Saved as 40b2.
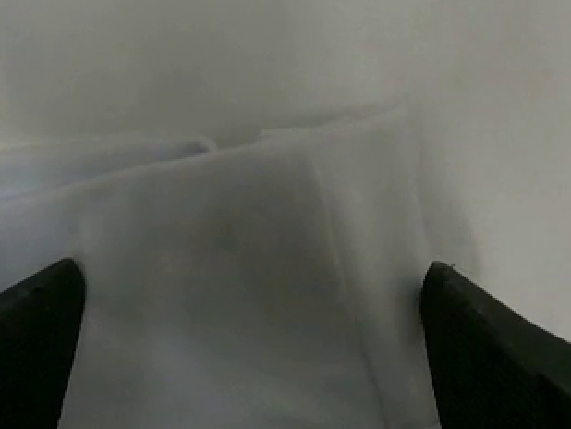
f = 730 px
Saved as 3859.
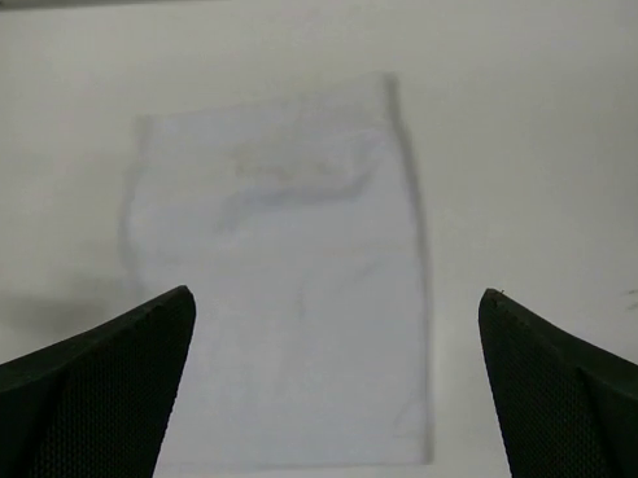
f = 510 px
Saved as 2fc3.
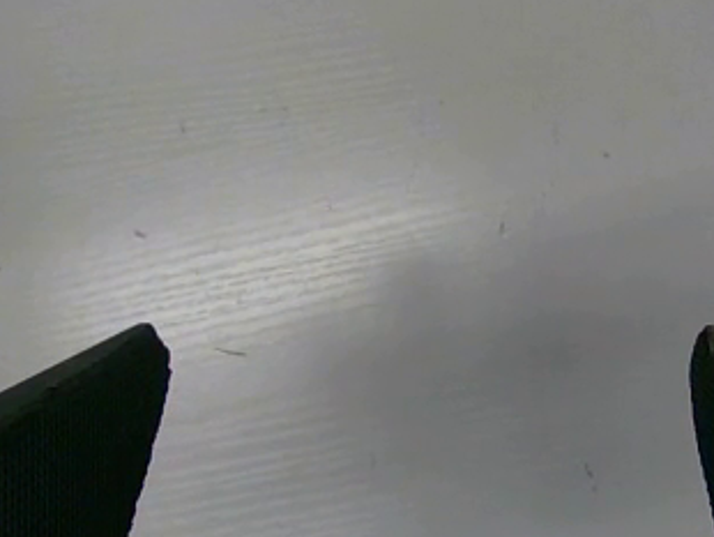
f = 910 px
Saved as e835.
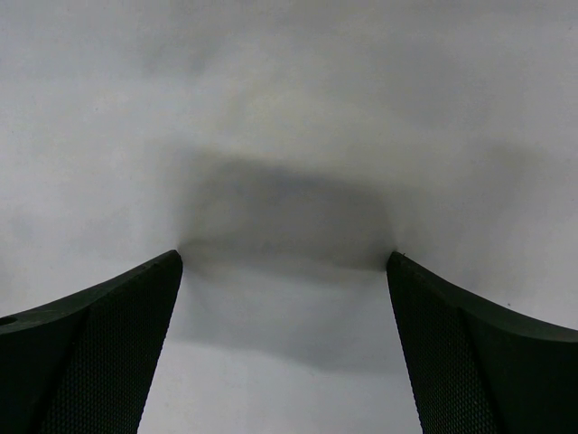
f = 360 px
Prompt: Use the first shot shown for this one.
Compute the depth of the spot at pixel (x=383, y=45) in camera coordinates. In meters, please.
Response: The spot at pixel (x=383, y=45) sits about 0.154m away.

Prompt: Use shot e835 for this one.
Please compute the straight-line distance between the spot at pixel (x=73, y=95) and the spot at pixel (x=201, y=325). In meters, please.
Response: About 0.108m, straight-line.

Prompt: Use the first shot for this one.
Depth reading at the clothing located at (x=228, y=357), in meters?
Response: 0.158m.

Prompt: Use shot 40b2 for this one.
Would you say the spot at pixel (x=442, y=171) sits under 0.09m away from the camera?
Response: No.

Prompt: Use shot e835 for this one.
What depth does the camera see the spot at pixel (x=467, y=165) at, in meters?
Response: The camera is 0.132m from the spot at pixel (x=467, y=165).

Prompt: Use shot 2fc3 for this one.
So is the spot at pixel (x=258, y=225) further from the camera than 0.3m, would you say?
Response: Yes.

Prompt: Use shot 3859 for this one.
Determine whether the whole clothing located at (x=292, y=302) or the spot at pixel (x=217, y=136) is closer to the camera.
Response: The whole clothing located at (x=292, y=302) is nearer.

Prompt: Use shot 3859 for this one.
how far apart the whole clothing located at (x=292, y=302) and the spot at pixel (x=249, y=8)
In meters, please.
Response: 0.331m or so.

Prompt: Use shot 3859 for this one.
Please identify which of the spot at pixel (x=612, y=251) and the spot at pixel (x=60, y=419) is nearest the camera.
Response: The spot at pixel (x=60, y=419) is nearer.

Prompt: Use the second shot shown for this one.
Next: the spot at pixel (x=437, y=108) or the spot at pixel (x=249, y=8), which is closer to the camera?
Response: the spot at pixel (x=437, y=108)

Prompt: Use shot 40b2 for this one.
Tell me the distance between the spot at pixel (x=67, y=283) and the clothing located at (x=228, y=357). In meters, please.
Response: About 0.039m, straight-line.

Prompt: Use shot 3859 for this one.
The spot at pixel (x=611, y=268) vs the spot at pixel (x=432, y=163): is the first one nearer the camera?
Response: Yes.

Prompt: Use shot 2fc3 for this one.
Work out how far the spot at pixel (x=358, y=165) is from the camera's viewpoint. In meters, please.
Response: Looks like 0.358m.

